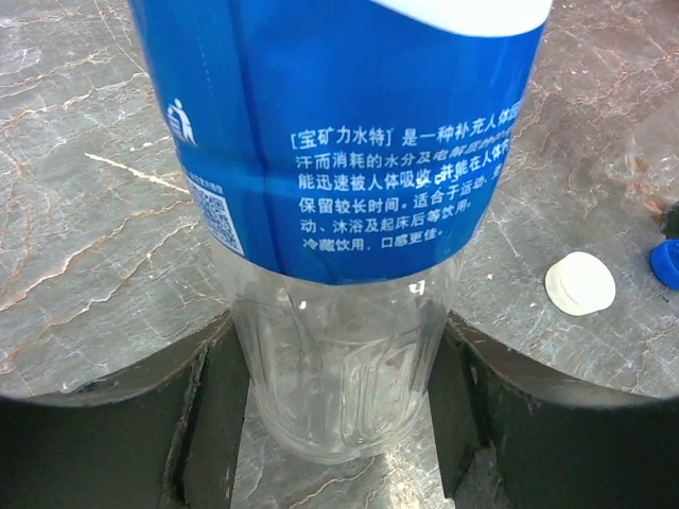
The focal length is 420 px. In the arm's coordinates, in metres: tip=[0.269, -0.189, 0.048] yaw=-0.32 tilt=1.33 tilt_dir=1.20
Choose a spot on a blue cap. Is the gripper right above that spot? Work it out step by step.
Blue cap: pixel (663, 270)
Going straight down, the gripper lands at: (340, 310)
Offset right in the image ≈ 0.192 m
Offset up in the image ≈ 0.046 m
Image right, in the arm's axes = (cos(yaw), sin(yaw)) = (cos(-0.32), sin(-0.32)) = (0.949, -0.315)
Image up, in the arm's axes = (-sin(yaw), cos(yaw)) = (0.315, 0.949)
Move = offset right × image right + offset up × image up = 0.192 × (0.949, -0.315) + 0.046 × (0.315, 0.949) = (0.197, -0.017) m
Target = tip + move = (0.269, -0.189) + (0.197, -0.017) = (0.466, -0.206) m
Distance to move = √(0.197² + (-0.017)²) = 0.198 m
Lined up (within 0.02 m)? 0.198 ≥ 0.02, so no
